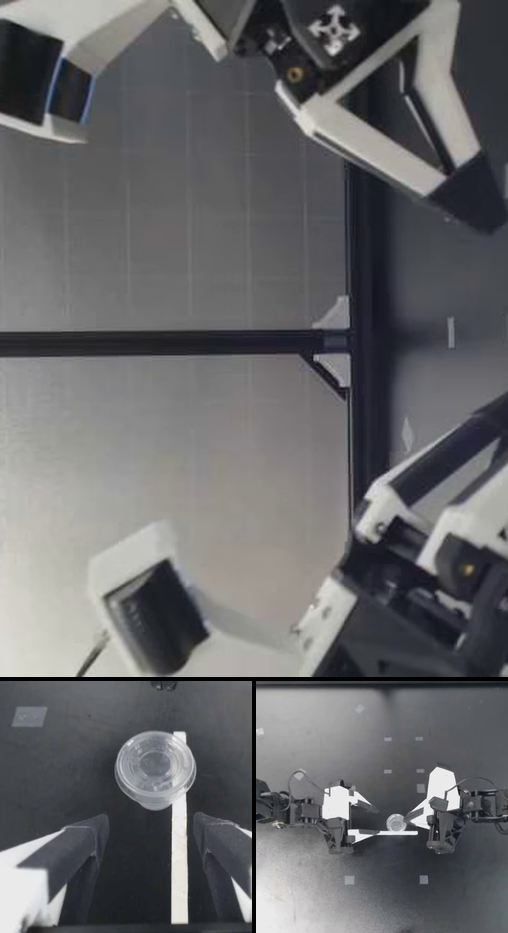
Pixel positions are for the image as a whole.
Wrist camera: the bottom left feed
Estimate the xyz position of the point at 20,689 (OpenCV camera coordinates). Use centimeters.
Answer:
(-8.2, -9.2, 26.8)

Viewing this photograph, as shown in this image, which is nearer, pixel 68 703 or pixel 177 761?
pixel 177 761

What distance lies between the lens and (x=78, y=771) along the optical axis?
227 mm

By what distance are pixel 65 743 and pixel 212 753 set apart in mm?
102

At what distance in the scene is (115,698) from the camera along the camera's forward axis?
25.5cm

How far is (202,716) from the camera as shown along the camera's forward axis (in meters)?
0.24

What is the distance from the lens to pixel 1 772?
23.3 cm

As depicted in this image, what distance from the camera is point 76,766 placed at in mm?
229

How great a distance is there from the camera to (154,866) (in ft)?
0.63

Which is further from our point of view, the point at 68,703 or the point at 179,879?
the point at 68,703

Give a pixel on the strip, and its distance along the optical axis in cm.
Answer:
[179, 853], 19.4 cm

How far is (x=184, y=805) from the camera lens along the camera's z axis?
0.685ft

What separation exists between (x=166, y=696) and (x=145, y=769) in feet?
0.30

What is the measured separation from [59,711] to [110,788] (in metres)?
0.08

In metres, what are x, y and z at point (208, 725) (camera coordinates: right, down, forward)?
(0.059, -0.059, 0.236)

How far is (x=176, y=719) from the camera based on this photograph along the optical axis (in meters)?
0.24

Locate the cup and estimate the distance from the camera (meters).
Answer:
[156,770], 0.187 meters
